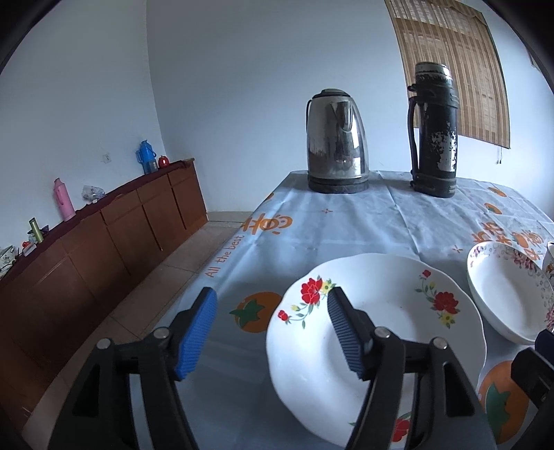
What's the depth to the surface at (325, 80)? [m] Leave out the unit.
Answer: 1.309
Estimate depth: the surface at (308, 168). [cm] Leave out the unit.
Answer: 49.9
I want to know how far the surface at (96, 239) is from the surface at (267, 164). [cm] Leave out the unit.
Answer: 160.7
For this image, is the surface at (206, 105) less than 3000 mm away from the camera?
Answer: Yep
